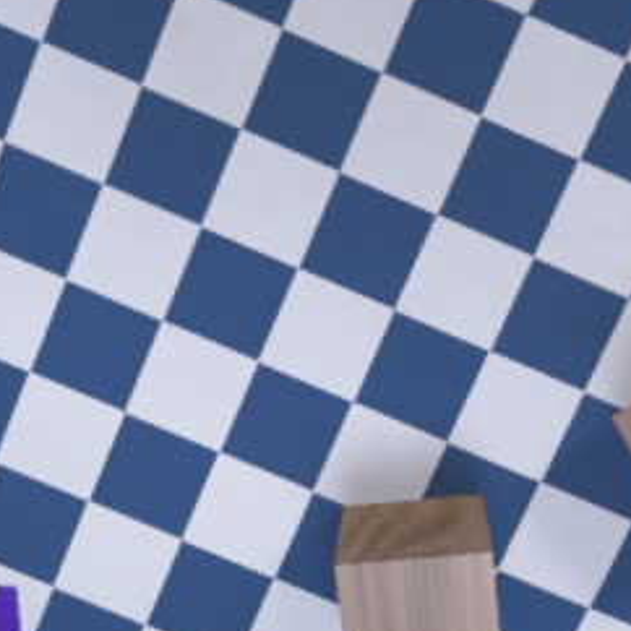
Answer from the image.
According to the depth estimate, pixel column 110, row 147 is 12.2 inches from the camera.
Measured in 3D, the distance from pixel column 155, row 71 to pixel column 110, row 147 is 1.0 inches.
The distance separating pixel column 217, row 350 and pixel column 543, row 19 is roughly 5.0 inches.
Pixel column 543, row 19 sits 11.6 inches from the camera.
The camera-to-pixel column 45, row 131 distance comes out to 12.3 inches.
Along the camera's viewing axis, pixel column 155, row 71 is 12.0 inches out.
